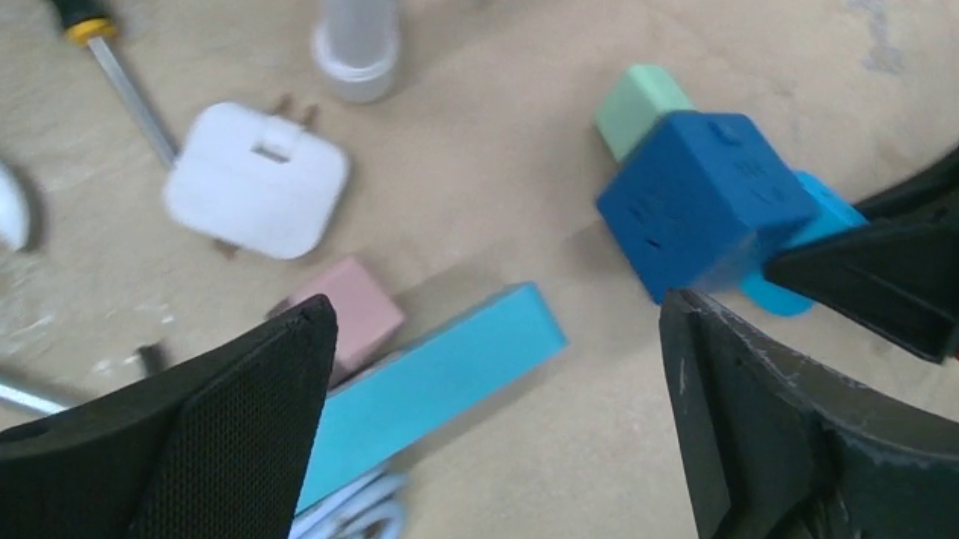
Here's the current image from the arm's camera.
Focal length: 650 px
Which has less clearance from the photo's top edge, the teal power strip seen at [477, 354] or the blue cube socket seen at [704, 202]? the blue cube socket
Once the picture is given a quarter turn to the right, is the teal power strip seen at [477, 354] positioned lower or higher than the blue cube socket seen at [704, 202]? higher
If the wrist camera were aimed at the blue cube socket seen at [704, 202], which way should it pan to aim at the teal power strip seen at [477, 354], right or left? left
